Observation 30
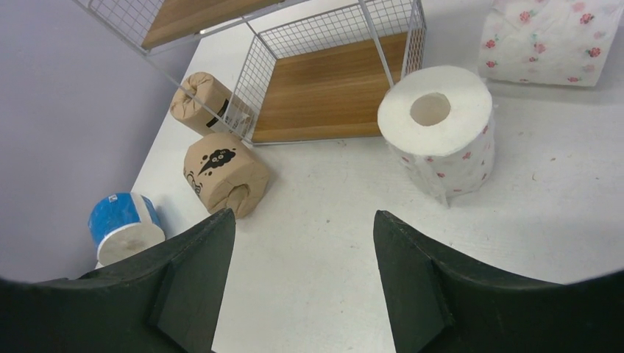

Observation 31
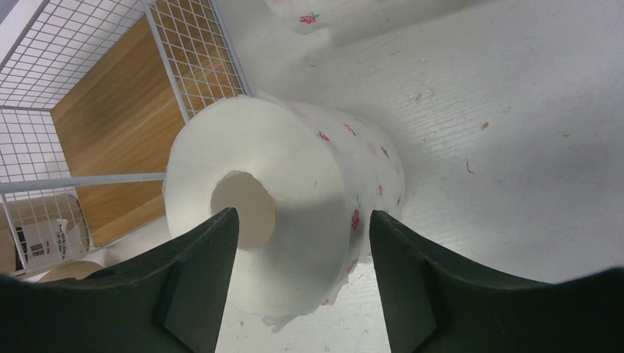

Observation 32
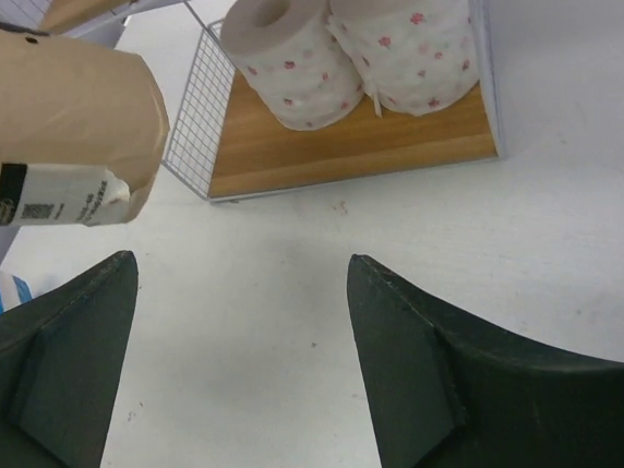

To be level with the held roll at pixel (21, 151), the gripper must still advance 72 millimetres.
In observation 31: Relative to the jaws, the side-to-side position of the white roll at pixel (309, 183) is 3 millimetres right.
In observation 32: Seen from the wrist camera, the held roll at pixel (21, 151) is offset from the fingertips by 99 millimetres left.
